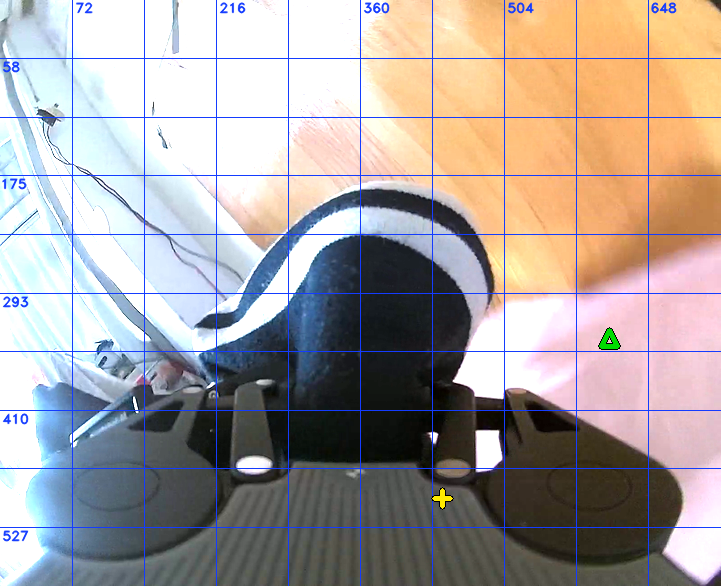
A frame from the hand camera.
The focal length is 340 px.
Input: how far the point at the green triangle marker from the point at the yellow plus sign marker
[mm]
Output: 233 mm
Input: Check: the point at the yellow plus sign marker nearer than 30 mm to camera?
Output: No
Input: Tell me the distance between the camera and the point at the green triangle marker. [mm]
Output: 202 mm
